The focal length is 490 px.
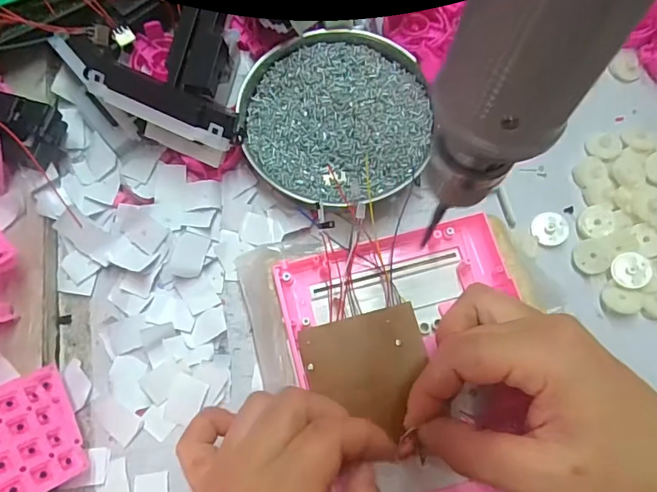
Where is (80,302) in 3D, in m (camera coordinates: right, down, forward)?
(-0.164, 0.038, 0.325)

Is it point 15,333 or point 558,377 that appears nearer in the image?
point 558,377

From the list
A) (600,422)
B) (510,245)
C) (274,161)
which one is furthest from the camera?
(274,161)

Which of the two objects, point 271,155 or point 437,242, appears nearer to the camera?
point 437,242

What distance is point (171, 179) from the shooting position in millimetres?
334

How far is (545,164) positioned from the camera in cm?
34.8

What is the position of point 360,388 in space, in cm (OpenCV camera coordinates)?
(1.8, 7.8, 26.8)

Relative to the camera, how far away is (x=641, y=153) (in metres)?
0.343

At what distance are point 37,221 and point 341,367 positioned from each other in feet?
0.735

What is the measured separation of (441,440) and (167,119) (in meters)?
0.235

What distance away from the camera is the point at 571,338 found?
0.642ft

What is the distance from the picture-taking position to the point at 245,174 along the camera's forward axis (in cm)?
34.3

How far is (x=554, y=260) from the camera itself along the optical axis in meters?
0.326

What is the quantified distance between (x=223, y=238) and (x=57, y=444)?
0.495 ft

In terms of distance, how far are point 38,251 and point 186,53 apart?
16.4cm

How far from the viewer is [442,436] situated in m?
0.217

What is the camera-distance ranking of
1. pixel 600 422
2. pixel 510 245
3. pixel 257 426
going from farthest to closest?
pixel 510 245 > pixel 257 426 > pixel 600 422

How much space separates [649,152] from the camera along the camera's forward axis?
0.344 m

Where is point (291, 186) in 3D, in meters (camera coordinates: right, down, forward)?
(-0.025, -0.040, 0.332)

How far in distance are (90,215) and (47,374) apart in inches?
4.10

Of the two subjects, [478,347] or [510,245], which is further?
[510,245]

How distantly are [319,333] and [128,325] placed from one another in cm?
12.6

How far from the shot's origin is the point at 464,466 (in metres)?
0.209
